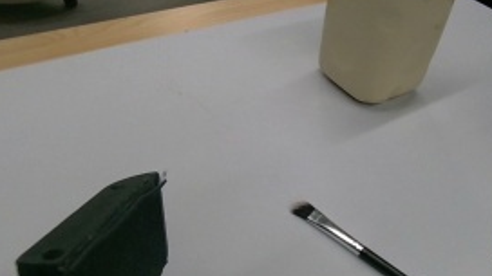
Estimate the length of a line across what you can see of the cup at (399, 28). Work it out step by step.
Real size ≈ 9.7 cm
Endpoints: (326, 16), (442, 35)
Apparent size = √((442 − 326)² + (35 − 16)²) = 118 px
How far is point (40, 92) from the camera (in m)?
0.32
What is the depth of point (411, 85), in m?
0.35
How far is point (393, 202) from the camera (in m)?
0.27
